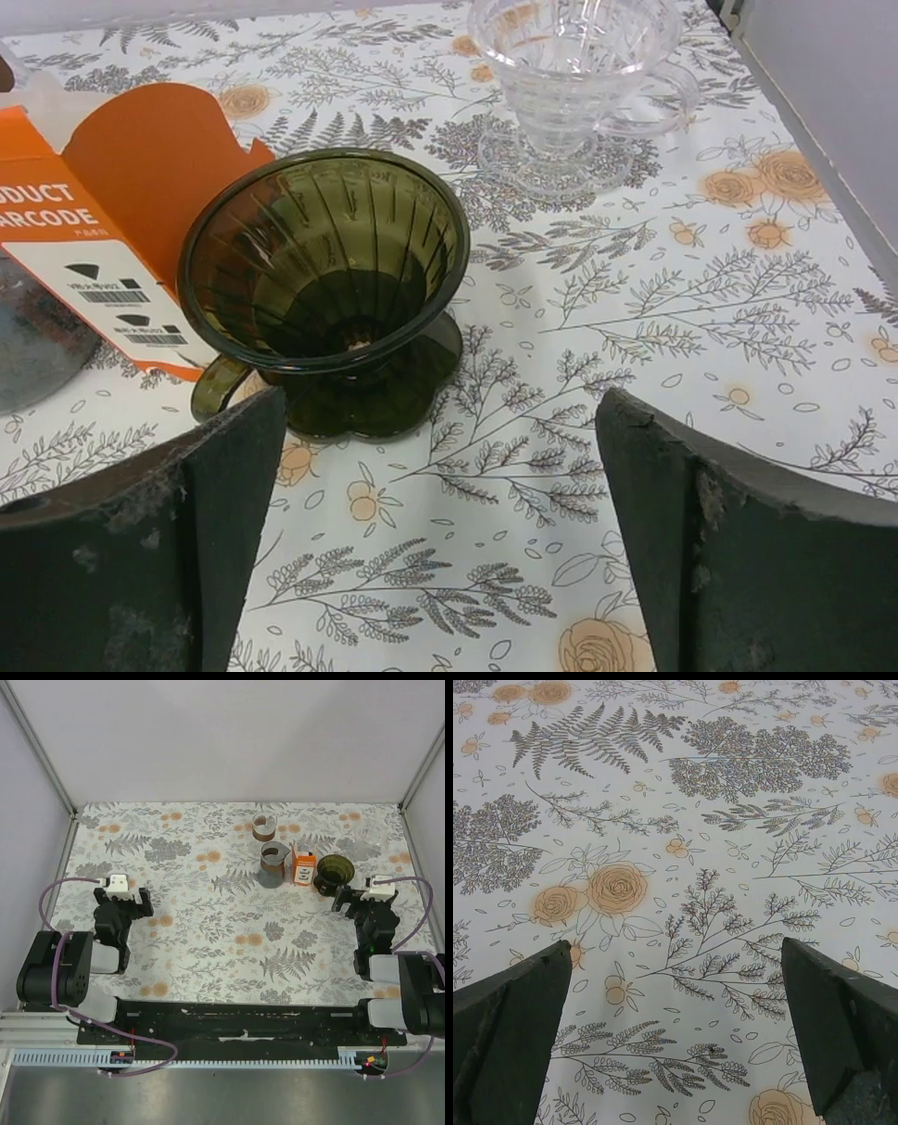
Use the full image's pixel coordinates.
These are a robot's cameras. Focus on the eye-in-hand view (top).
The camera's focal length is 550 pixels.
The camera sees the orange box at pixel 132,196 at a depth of 0.185 metres.
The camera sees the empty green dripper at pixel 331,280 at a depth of 0.256 metres.
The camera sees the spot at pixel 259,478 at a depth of 0.130 metres.
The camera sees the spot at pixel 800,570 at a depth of 0.066 metres.
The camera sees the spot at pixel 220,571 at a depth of 0.108 metres.
